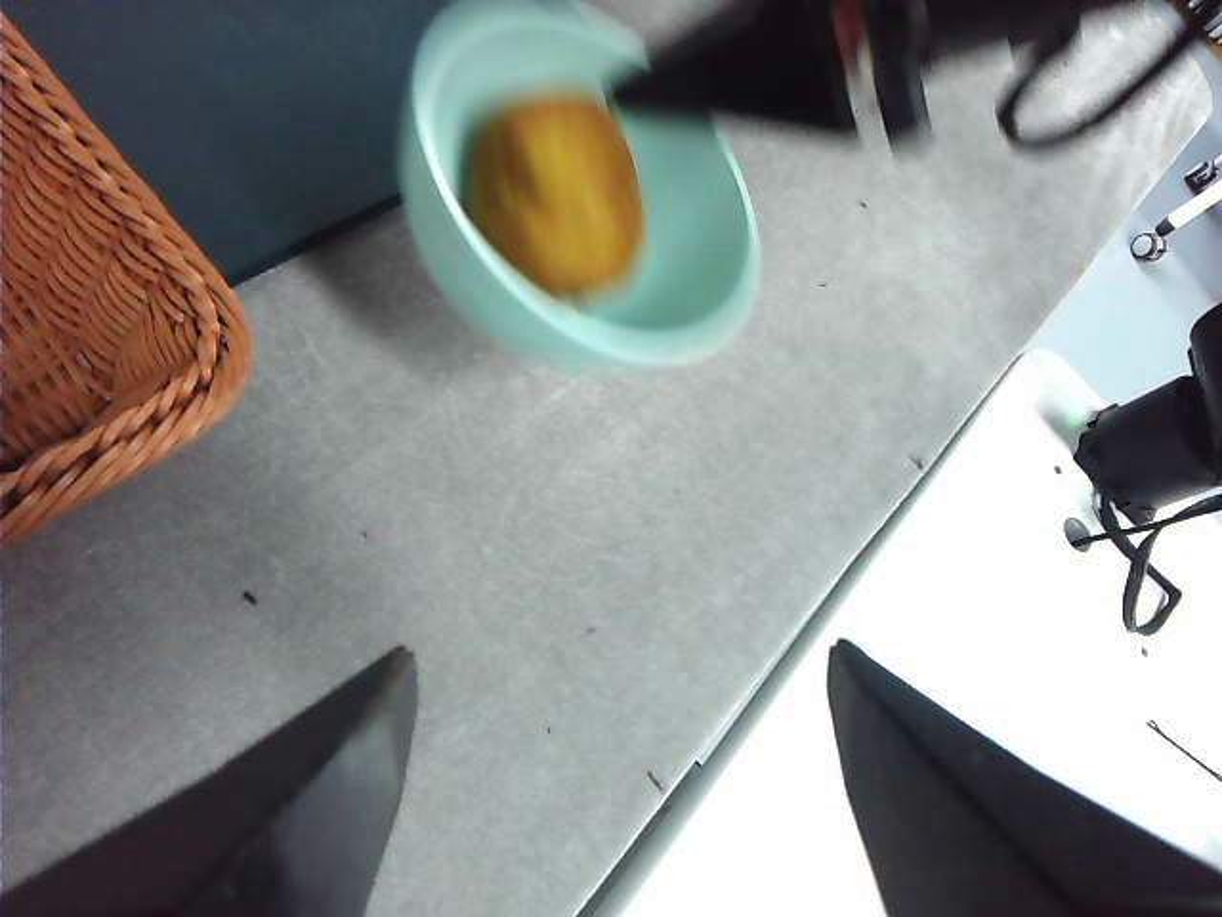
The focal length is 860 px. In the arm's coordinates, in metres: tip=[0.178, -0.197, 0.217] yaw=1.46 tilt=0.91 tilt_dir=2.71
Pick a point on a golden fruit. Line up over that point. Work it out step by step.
Golden fruit: at (556, 191)
Spot straight below the gripper: (405, 811)
Error right in the picture ≈ 0.016 m
Error up in the picture ≈ 0.193 m
Picture right, in the arm's axes = (cos(yaw), sin(yaw)) = (cos(1.46), sin(1.46)) = (0.111, 0.994)
Picture up, in the arm's axes = (-sin(yaw), cos(yaw)) = (-0.994, 0.111)
Move = error right × picture right + error up × picture up = 0.016 × (0.111, 0.994) + 0.193 × (-0.994, 0.111) = (-0.190, 0.037) m
Target = tip + move = (0.178, -0.197) + (-0.190, 0.037) = (-0.012, -0.160) m
Length of the move = √((-0.190)² + 0.037²) = 0.194 m
Lined up before moving (within 0.02 m)? 0.194 ≥ 0.02, so no
